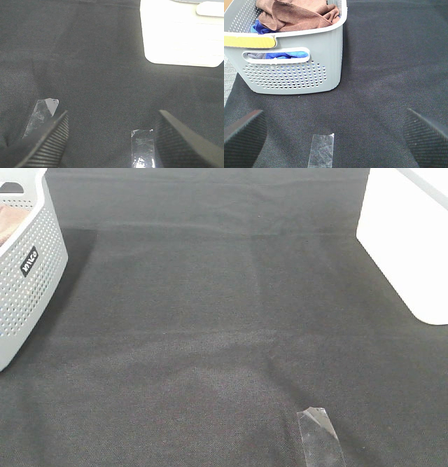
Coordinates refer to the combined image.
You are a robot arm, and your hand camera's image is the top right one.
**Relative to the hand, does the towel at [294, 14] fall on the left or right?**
Left, that's it.

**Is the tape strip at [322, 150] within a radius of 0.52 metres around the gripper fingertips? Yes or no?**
yes

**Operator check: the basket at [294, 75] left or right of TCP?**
Left, I think.

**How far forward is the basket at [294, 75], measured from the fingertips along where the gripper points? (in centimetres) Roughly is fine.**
24 centimetres from the fingertips.

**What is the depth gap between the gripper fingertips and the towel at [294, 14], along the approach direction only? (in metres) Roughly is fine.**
Approx. 0.39 metres.

